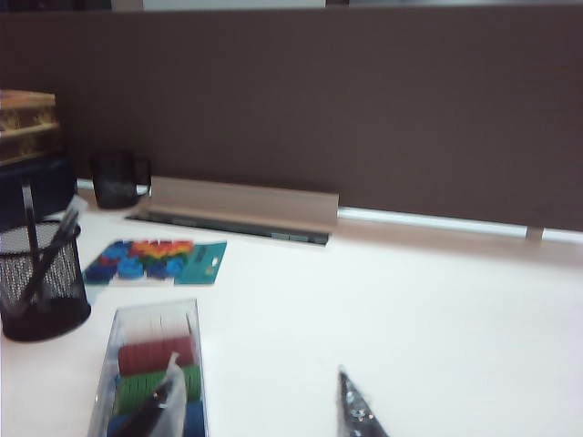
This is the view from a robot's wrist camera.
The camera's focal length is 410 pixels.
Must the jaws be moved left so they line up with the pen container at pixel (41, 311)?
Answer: yep
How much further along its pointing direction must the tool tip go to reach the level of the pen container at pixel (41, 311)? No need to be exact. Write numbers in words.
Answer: twenty-three centimetres
